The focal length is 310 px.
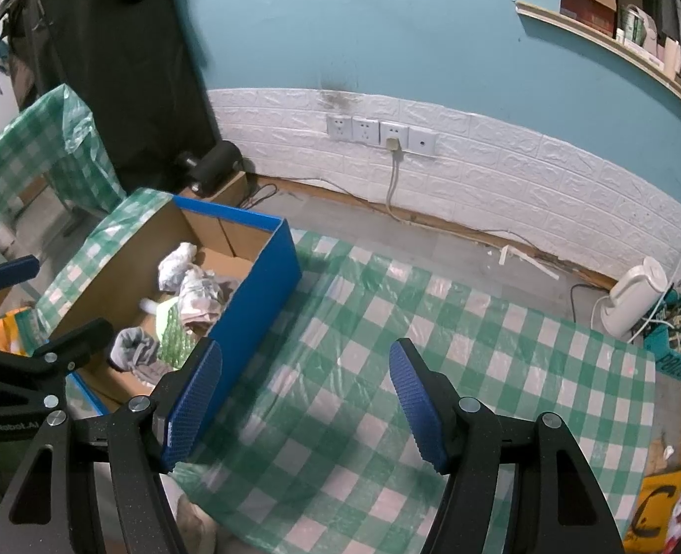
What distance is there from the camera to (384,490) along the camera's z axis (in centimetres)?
27.0

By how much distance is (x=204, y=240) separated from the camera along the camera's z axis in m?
0.481

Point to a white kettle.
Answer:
(631, 300)

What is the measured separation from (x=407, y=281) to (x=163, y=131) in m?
0.941

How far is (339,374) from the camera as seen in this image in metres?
0.346

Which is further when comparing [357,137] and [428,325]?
[357,137]

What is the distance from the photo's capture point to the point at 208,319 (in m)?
0.299

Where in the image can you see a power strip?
[676,337]

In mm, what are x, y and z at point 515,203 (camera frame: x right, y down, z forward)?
(521, -209, 779)

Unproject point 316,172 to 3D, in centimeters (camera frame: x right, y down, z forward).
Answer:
(-7.9, -36.9, 103.7)

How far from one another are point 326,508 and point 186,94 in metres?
1.180

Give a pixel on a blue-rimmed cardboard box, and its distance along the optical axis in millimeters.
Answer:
(264,292), 350 millimeters

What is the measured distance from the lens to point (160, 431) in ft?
0.209

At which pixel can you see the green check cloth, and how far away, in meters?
(368, 382), 0.345 meters

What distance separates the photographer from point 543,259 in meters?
0.858

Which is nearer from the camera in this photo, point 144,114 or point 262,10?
point 262,10

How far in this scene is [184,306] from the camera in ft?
1.003

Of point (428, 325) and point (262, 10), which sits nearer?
point (428, 325)

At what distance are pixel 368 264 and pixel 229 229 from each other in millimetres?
209

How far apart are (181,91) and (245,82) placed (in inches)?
9.18

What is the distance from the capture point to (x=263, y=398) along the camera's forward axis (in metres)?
0.318
